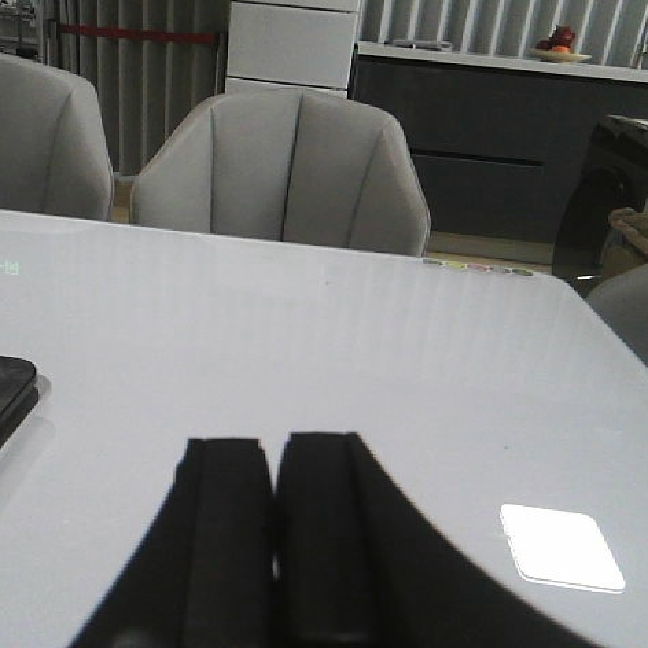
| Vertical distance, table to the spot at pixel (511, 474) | 0.0 cm |
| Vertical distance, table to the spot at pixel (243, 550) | 20.4 cm |
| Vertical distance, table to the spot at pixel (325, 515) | 20.2 cm |
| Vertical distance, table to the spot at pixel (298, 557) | 20.2 cm |
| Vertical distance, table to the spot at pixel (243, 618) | 20.5 cm |
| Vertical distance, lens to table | 26.7 cm |
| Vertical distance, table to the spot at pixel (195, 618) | 20.5 cm |
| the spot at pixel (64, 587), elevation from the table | 0.0 cm |
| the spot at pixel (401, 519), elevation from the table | 20.8 cm |
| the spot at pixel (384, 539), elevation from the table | 20.8 cm |
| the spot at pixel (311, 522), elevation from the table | 20.2 cm |
